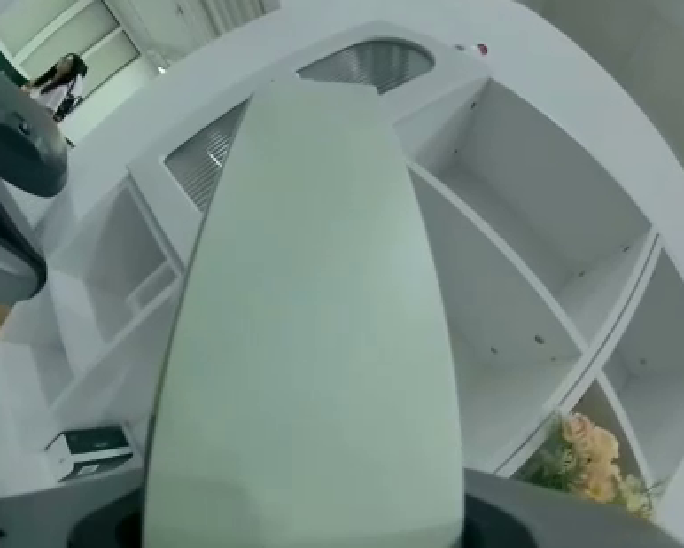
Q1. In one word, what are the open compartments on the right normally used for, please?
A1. Storage

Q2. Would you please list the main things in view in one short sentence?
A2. There are white open compartments, a large pale green panel, peach-coloured flowers, a small dark green and white box, and a person in the background.

Q3. What is the distance between the camera and pixel (101, 160) in centimetres?
A3. 81.6 centimetres

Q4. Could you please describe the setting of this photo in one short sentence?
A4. It is an indoor room with pale furniture that has open compartments.

Q5. How far from the camera would you say pixel (358, 263) is in centimetres?
A5. 7.3 centimetres

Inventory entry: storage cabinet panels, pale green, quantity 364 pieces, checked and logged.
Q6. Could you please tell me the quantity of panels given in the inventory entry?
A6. 364 pieces

